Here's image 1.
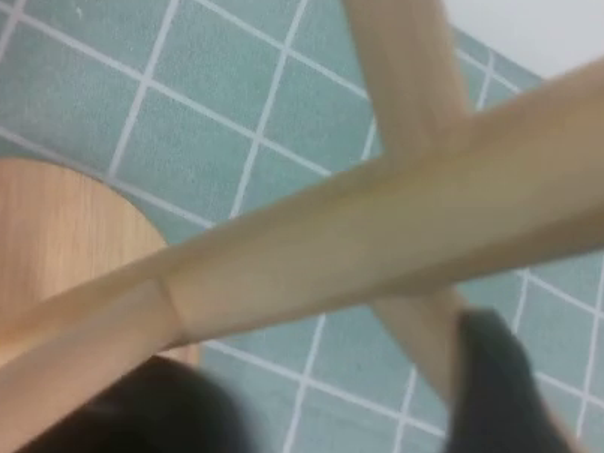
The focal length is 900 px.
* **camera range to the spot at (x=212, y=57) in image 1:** 0.36 meters
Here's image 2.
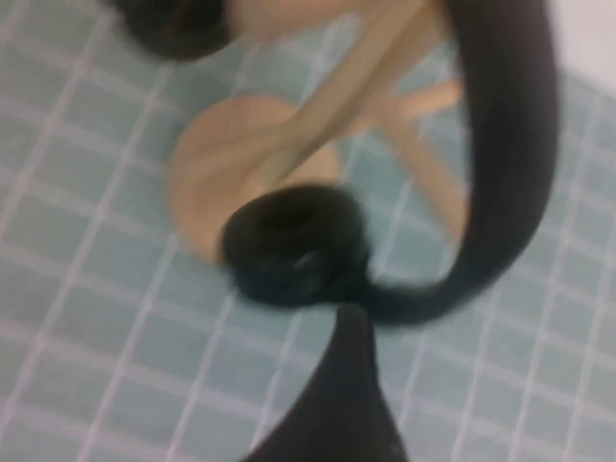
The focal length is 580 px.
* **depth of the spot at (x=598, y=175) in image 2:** 0.53 meters
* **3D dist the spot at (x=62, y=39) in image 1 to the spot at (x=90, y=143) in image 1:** 0.04 meters
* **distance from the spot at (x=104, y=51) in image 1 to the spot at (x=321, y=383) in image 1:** 0.15 meters
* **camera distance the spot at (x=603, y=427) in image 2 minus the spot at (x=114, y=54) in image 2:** 0.07 meters
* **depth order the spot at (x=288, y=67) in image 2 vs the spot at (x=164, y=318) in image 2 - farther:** The spot at (x=288, y=67) in image 2
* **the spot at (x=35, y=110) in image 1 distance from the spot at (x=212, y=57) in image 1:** 0.08 meters
